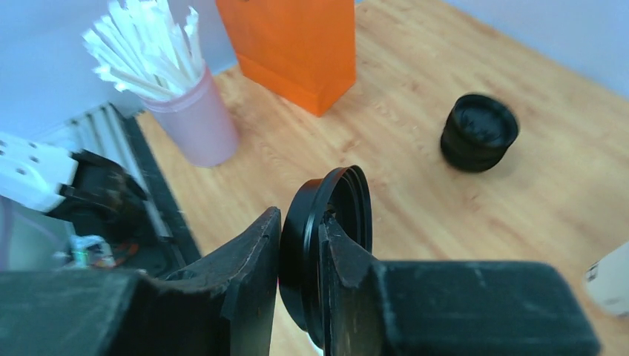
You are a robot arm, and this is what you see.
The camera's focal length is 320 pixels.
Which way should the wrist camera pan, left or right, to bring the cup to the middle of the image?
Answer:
Left.
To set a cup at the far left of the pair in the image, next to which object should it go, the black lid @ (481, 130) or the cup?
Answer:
The cup.
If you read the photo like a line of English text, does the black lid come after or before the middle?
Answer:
After.
